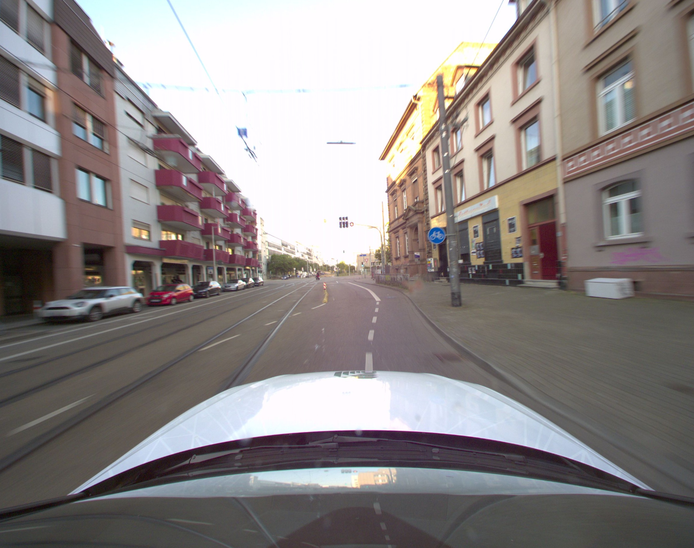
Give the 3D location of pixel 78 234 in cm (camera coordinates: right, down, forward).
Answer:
(-1433, -195, 1358)

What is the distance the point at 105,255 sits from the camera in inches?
625

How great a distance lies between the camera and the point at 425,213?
70.2ft

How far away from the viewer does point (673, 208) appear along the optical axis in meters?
6.81

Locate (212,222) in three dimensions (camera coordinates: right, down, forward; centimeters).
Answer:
(-1696, -601, 3158)

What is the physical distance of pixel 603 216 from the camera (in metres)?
8.55

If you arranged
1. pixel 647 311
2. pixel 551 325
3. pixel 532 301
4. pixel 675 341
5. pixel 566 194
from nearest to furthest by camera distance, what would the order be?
pixel 675 341 → pixel 551 325 → pixel 647 311 → pixel 532 301 → pixel 566 194

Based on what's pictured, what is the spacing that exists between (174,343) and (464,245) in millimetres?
15733

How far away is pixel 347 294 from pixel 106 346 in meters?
12.6

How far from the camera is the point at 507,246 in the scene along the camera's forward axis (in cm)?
1277

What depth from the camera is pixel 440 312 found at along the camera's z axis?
836cm

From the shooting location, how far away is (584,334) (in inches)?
197

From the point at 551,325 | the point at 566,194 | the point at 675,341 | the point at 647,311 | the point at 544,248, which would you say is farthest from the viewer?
the point at 544,248

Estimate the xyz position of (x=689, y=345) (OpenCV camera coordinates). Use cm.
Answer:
(523, 112, 402)

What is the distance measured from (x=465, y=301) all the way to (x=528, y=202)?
5.37 m

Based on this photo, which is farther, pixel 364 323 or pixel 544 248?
pixel 544 248

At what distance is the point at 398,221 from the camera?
2899cm

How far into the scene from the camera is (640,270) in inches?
297

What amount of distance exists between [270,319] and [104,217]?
14152 millimetres

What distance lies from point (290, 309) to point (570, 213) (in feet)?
38.0

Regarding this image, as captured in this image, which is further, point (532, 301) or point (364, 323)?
point (532, 301)

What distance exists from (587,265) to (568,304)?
2.61 m

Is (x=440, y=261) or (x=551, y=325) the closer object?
(x=551, y=325)
